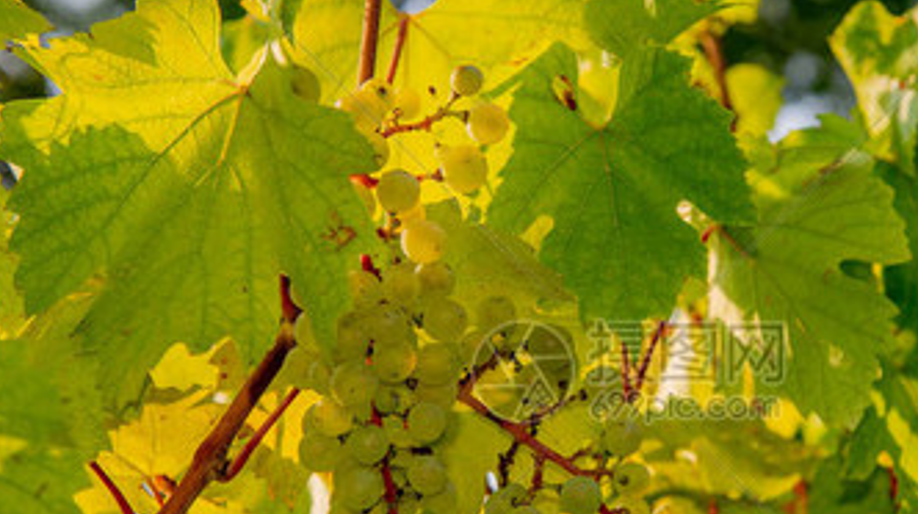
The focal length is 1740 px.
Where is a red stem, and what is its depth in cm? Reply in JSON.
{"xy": [371, 15], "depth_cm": 53.2}
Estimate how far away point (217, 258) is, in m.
0.492
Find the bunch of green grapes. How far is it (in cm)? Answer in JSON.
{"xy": [579, 496], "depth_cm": 52.2}
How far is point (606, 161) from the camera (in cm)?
52.1
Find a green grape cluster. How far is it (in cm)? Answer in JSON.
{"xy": [391, 418], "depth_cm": 51.2}
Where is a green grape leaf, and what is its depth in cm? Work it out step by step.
Location: (178, 192)
Opposite edges: (51, 48), (324, 324)
Size in pixels = √((324 - 51)² + (324 - 48)²) = 388 px
Real size ≈ 11.0 cm
Depth = focal length · real size / size in pixels = 1740 · 11.0 / 388 = 49.3 cm
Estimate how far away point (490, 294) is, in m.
0.532
